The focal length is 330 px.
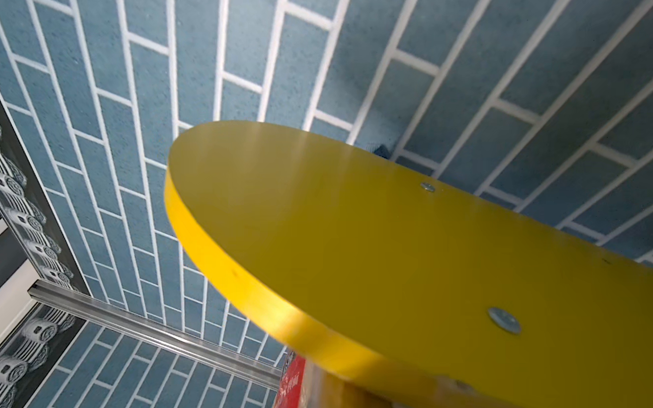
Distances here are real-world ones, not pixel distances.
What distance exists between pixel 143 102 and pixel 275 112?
0.131 metres

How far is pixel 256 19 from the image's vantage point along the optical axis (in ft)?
0.841

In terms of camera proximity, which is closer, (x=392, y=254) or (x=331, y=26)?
(x=392, y=254)

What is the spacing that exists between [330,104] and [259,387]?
60.2cm

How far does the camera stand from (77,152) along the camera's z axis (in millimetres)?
378

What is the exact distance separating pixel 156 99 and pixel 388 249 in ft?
0.928

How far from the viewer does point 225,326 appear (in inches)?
23.73

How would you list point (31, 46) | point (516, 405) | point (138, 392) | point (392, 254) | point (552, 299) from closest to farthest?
point (516, 405)
point (392, 254)
point (552, 299)
point (31, 46)
point (138, 392)

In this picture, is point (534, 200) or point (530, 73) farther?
point (534, 200)

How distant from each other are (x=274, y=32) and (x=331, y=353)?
240 mm

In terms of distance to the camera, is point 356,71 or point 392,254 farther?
point 356,71

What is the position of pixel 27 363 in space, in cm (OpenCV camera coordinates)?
(-55.6, 27.6, 54.7)

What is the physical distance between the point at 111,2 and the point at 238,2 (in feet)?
0.350

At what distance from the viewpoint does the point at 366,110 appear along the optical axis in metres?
0.287

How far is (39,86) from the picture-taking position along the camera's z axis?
0.329 meters

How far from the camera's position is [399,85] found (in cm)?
27.1

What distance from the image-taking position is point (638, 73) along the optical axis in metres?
0.242

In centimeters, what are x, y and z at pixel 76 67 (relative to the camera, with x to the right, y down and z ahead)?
(-23.3, -11.7, 30.8)

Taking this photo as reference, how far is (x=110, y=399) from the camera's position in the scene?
0.557 meters

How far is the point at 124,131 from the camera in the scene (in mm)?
345

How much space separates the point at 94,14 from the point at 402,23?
24.2 cm

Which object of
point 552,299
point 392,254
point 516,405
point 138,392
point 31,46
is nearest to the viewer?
point 516,405

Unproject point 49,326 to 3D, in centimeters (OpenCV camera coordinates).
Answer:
(-55.2, 22.8, 59.9)
